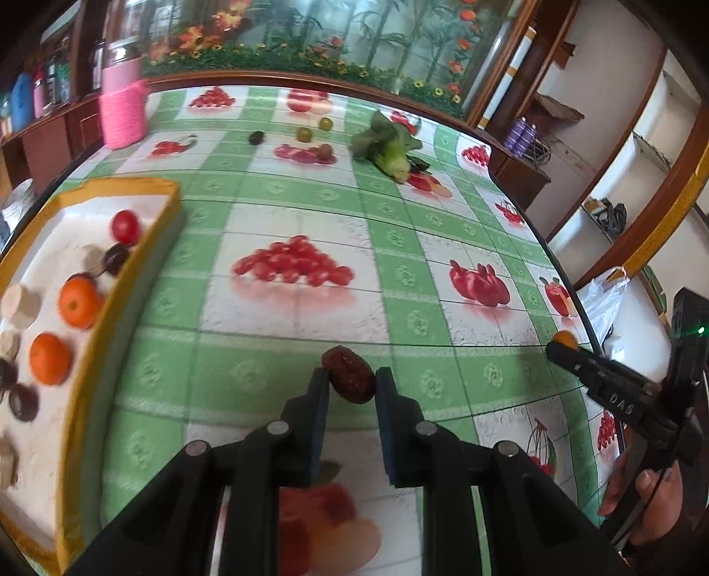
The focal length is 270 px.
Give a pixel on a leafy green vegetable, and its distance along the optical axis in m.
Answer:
(390, 149), 0.331 m

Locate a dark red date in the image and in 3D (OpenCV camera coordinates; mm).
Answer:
[349,375], at (0, 30, 116)

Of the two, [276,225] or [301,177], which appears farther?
[301,177]

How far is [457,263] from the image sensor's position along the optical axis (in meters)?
0.28

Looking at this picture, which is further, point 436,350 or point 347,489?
point 436,350

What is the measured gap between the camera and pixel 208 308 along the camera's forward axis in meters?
0.17

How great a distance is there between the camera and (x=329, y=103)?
16.14 inches

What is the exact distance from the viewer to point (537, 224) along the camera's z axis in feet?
4.33

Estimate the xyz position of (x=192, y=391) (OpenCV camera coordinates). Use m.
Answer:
(-0.094, 0.051, 0.136)

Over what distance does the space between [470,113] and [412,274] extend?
4.452ft

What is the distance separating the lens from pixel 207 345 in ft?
0.51

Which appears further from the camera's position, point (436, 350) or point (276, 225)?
point (276, 225)

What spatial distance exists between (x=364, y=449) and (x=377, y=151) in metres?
0.36

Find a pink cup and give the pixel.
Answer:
(123,111)

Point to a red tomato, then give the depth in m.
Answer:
(125,227), 0.157 m

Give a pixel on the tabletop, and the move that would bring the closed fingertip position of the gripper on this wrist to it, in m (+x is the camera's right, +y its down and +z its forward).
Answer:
[310, 195], offset (-0.042, -0.152, 0.141)

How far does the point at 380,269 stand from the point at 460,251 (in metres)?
0.12

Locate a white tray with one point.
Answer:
(133, 184)

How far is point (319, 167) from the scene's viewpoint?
31.5 centimetres

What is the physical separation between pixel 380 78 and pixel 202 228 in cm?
121.3

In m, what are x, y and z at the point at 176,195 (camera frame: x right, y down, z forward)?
(-0.137, -0.087, 0.170)

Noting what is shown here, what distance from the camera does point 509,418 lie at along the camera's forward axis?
0.18 metres

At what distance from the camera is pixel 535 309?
28.3cm
